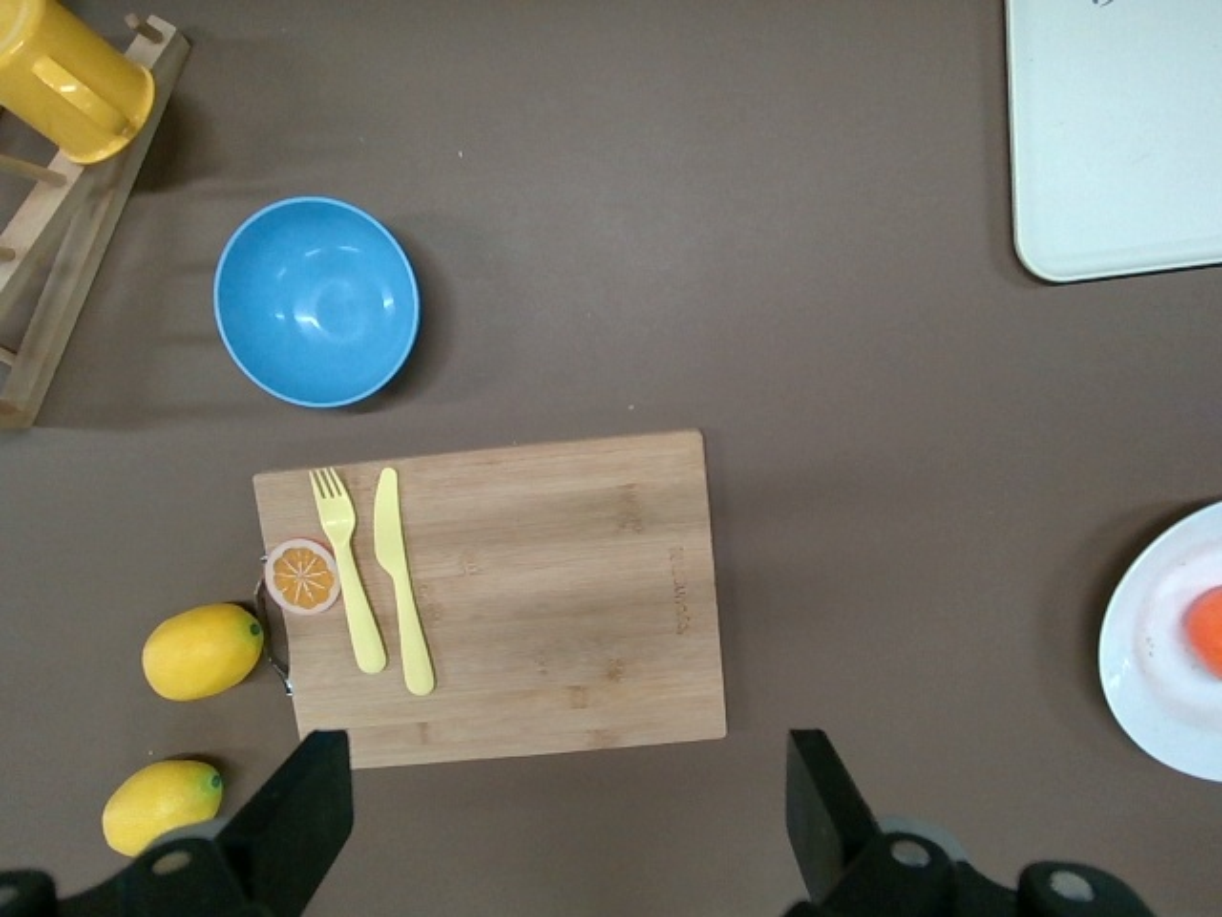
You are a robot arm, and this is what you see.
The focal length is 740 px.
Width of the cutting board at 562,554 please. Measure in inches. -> It measures about 12.7 inches.
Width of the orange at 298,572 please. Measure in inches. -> It measures about 2.2 inches.
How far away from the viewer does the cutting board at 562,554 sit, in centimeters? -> I'd estimate 54.5 centimeters.
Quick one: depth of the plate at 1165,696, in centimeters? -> Approximately 55.4 centimeters.
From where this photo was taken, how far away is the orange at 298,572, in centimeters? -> Depth: 54.6 centimeters.
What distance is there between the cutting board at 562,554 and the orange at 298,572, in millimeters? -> Looks like 196 millimeters.
